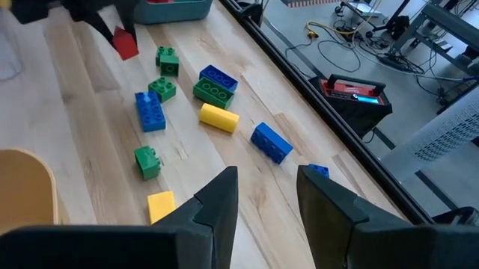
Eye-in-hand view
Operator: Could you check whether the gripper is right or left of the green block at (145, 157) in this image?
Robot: right
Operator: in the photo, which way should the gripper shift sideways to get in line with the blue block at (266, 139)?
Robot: right
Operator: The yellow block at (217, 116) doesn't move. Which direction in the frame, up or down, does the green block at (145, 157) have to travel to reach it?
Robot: up
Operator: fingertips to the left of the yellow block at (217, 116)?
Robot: No.
